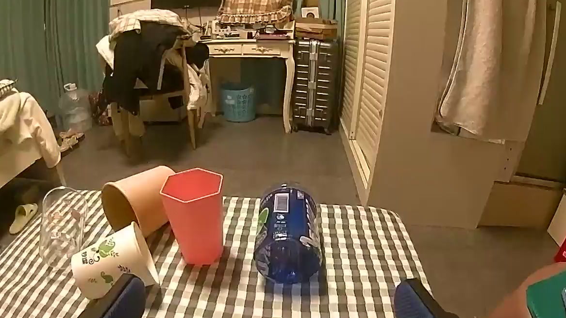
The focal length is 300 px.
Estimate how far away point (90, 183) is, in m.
1.482
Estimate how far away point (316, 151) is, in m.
1.947
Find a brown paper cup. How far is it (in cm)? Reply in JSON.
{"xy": [136, 198], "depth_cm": 31.3}
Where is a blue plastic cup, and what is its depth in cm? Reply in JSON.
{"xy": [289, 235], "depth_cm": 27.7}
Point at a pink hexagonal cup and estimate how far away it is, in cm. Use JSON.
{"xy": [195, 215], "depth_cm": 28.5}
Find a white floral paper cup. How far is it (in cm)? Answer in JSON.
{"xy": [111, 262], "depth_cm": 24.9}
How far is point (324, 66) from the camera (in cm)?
197.5
